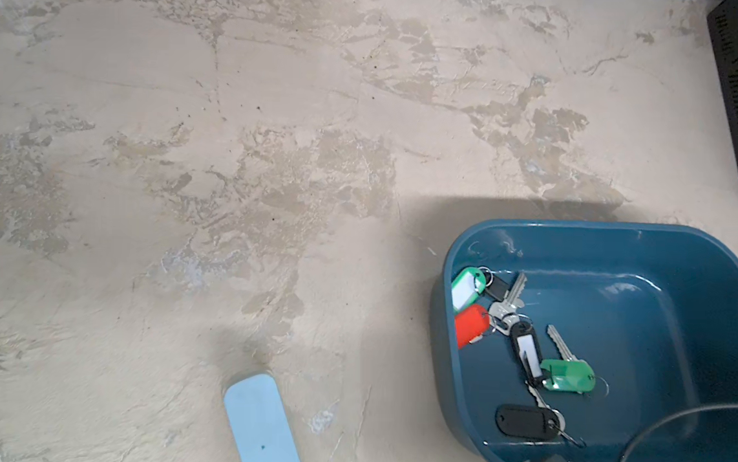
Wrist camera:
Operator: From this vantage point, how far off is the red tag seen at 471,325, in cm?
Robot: 35.1 centimetres
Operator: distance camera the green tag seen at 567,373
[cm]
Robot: 35.3 centimetres
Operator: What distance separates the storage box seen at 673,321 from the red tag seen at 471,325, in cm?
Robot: 18.7 centimetres
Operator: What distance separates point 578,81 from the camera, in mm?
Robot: 489 millimetres
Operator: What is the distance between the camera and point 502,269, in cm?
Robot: 38.0 centimetres
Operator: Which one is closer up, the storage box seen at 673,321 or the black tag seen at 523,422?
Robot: the black tag
